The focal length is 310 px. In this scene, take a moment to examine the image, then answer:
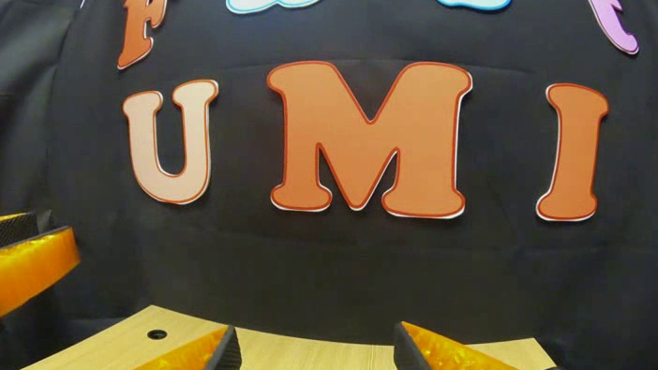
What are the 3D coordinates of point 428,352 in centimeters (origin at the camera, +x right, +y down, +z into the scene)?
(4.6, 8.4, 11.0)

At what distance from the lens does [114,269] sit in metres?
0.688

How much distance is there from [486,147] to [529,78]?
18.9cm

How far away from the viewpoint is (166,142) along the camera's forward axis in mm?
603

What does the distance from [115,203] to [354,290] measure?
2.138ft

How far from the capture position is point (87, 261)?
0.698 m

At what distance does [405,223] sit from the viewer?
536 millimetres

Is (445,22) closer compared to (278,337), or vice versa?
(445,22)

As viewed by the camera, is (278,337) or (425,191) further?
(278,337)

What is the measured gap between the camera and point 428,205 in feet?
1.704

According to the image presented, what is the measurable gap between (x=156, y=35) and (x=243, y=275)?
69.9cm

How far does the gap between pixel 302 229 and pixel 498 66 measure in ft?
1.717

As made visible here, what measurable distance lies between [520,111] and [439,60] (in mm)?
185

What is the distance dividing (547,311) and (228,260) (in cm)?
77.7

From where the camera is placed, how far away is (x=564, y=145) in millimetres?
452

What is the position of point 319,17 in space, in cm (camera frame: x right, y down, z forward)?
(-1.3, -37.0, 49.9)

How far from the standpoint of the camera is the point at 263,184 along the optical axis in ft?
1.877

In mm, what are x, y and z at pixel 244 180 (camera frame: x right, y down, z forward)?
(-168, -12, 579)

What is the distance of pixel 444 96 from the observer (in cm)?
48.4

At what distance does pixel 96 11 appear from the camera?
0.570 m

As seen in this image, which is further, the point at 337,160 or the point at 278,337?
the point at 278,337
